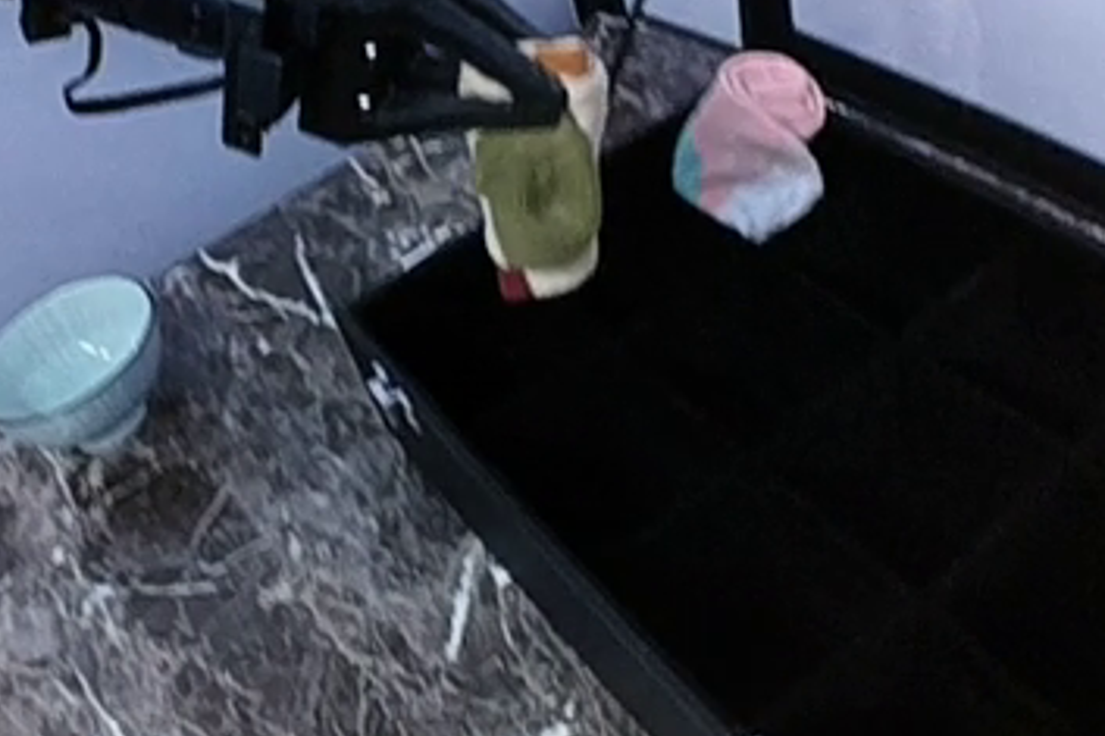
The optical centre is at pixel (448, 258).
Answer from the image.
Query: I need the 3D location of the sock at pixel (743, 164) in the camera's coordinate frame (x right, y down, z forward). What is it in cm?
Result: [12.9, -4.1, 45.5]
